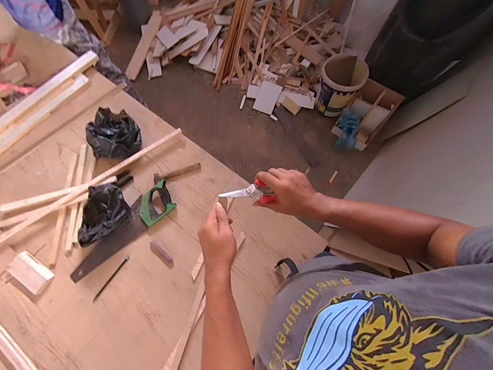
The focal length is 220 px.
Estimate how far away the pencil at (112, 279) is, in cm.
77.4
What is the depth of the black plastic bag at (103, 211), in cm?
80.1
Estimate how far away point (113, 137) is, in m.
0.85
